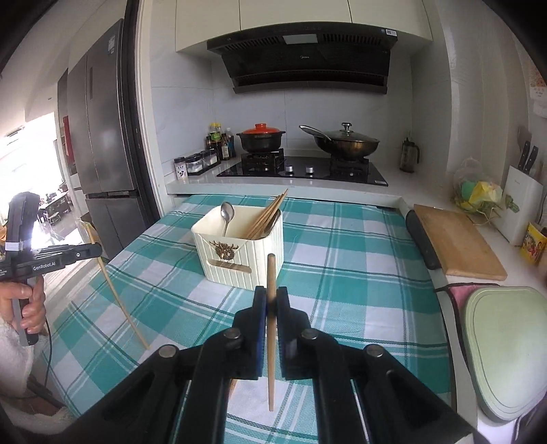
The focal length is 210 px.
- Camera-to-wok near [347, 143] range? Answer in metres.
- about 0.770 m
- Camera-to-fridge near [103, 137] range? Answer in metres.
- about 0.812 m
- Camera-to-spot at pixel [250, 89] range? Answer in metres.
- about 1.011 m
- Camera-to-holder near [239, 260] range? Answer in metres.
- about 0.376 m
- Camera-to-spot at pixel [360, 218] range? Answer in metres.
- about 0.634 m
